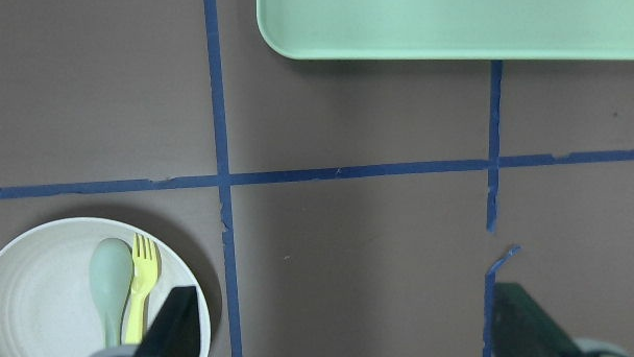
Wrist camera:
> how far is the plate at 34,317 off the gripper centerline, left or right? In centimetres, please. Round it. Just the number. Count left as positive.
+26
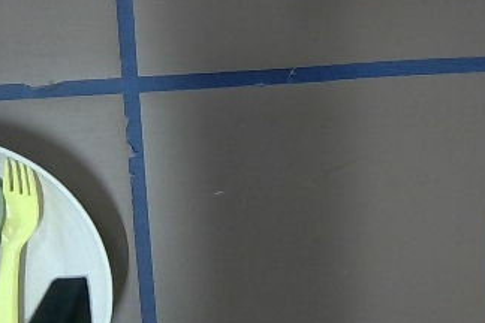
> how far is the fork off the gripper centerline, left or right? In centimetres, please. Round it. Just the number. Use signs: + is left.
+16
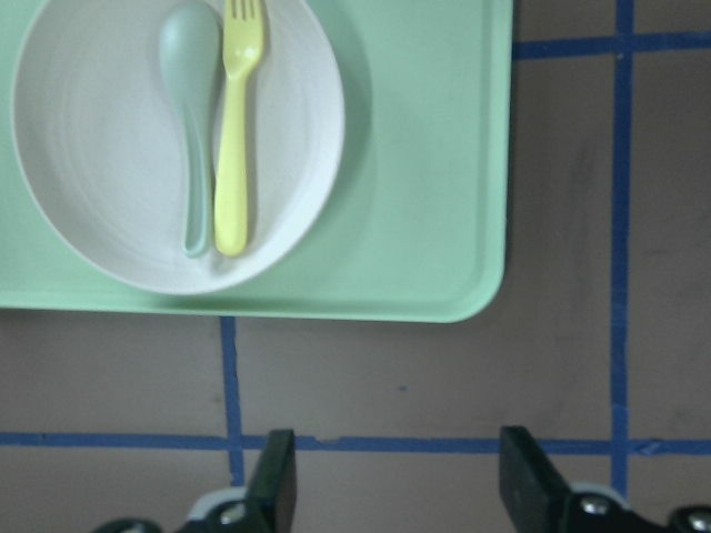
> how far is the plate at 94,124 off the gripper centerline, left or right? In centimetres, please. Round it. Just the number. Use signs: + is left.
+18
